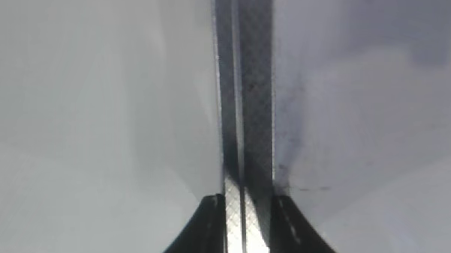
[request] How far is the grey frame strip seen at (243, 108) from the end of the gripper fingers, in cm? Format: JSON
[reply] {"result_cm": 3.8}
